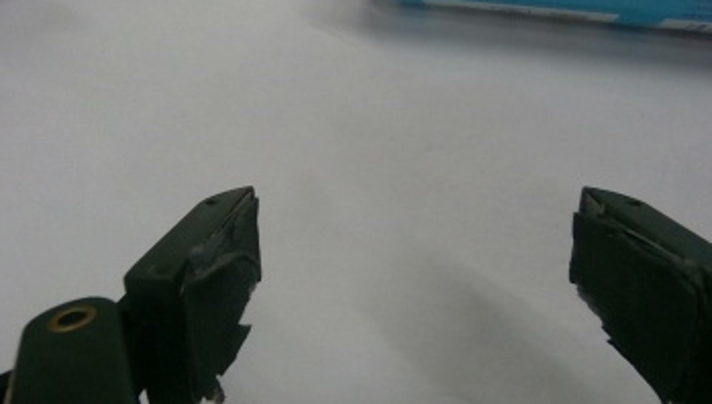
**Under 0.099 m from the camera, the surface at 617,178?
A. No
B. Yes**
A. No

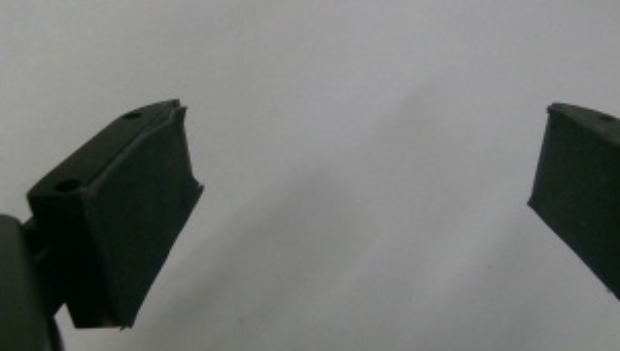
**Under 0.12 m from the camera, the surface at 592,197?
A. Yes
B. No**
A. Yes

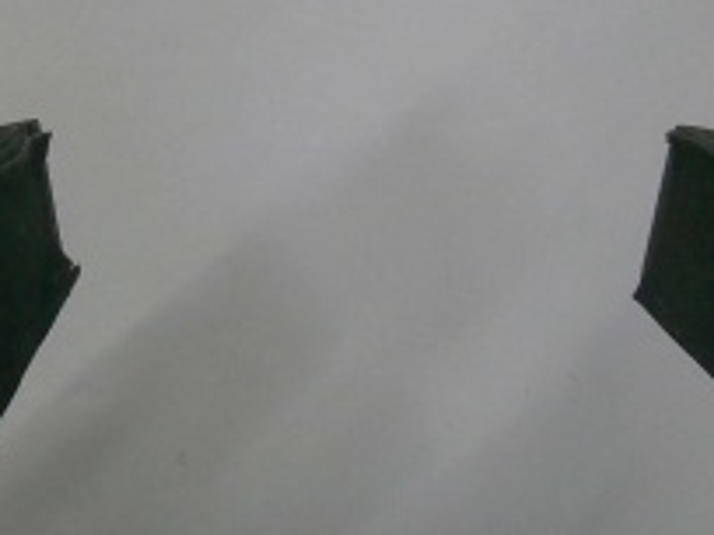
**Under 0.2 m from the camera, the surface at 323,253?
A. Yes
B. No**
A. Yes

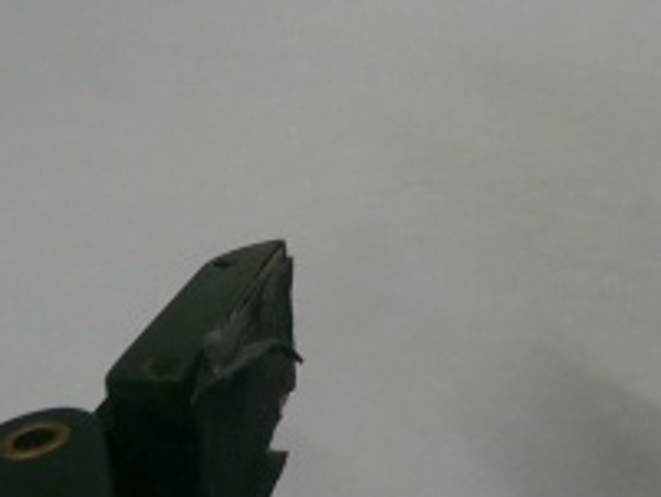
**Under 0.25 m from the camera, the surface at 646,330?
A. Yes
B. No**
A. Yes

